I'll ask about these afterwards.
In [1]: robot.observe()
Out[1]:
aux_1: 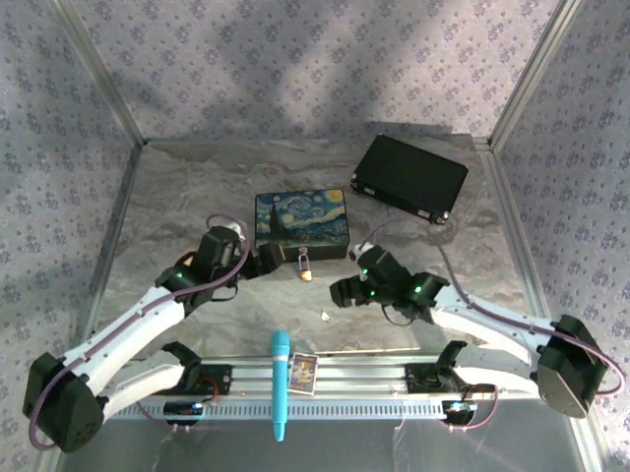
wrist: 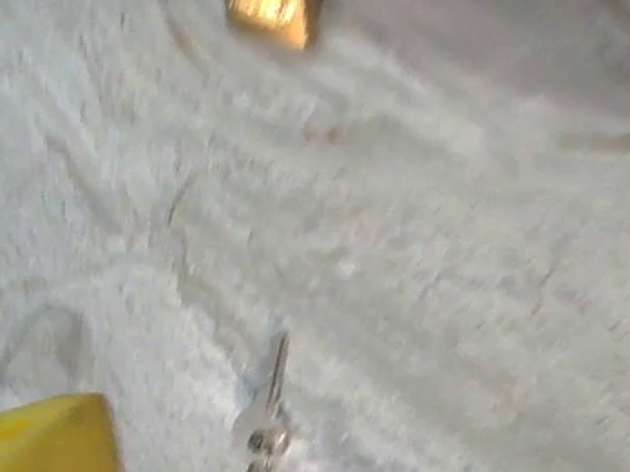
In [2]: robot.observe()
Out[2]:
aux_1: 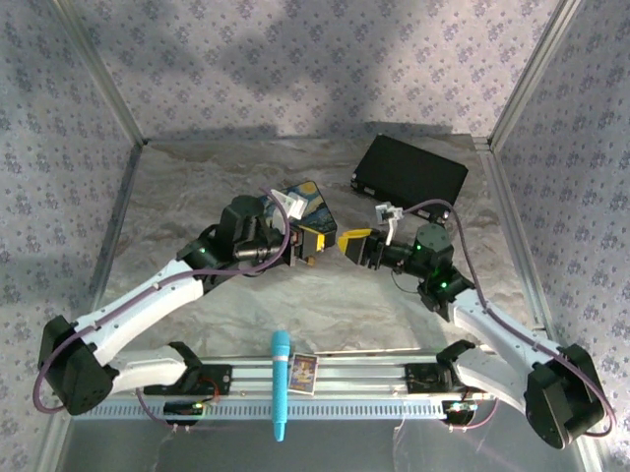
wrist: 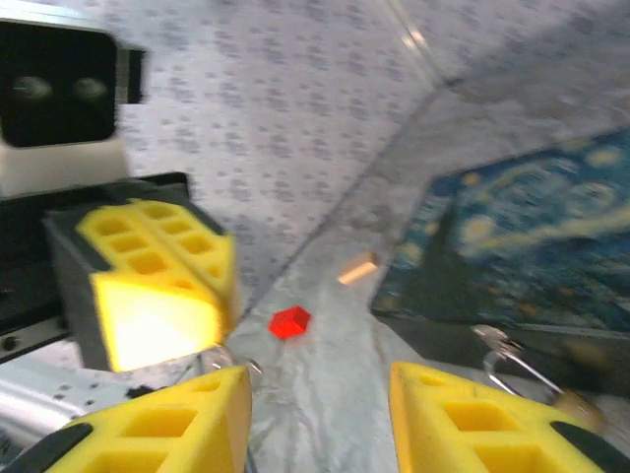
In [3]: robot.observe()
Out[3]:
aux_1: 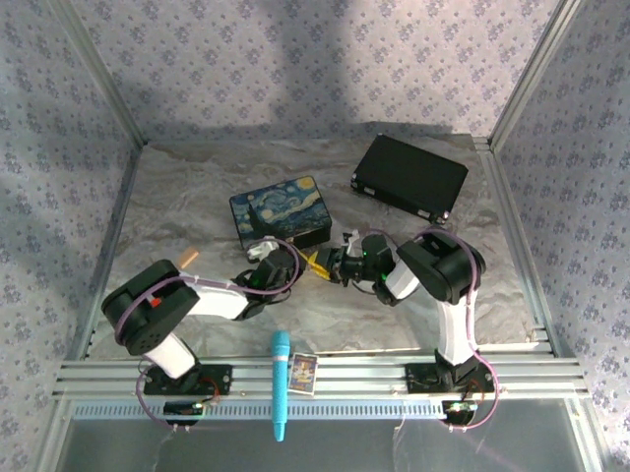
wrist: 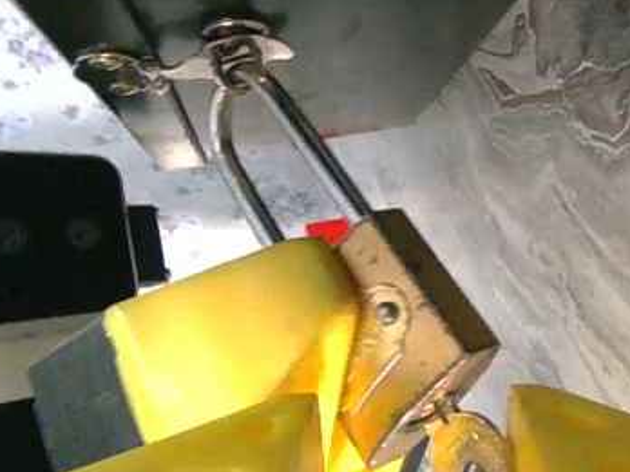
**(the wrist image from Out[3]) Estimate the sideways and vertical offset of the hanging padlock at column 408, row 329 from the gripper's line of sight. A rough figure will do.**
Go 0 centimetres to the left and 1 centimetre up.

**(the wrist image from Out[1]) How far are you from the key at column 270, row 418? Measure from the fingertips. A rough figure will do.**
Distance is 12 centimetres.

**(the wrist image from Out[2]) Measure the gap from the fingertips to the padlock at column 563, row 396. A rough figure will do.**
Approximately 24 centimetres.

